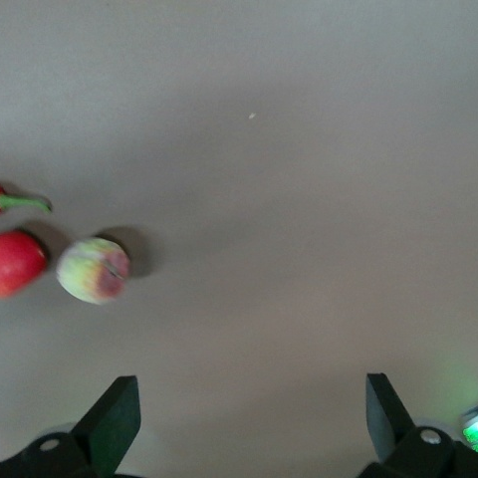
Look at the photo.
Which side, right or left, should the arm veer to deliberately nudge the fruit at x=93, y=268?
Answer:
left
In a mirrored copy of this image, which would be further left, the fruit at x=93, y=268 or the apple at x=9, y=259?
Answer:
the fruit
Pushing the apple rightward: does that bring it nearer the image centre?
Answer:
yes
